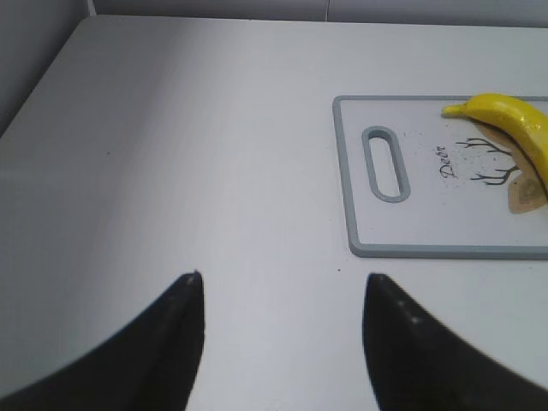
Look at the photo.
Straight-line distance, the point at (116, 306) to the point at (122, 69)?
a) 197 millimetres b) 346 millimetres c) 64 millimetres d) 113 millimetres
b)
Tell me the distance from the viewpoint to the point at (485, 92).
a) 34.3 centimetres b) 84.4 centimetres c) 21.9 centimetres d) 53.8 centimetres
d)
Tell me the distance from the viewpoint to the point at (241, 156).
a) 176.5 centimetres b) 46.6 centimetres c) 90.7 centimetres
b)
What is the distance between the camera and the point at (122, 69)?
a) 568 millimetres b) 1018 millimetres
a)
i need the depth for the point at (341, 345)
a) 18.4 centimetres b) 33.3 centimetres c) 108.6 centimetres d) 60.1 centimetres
b)
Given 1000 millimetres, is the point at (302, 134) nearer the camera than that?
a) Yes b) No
a)
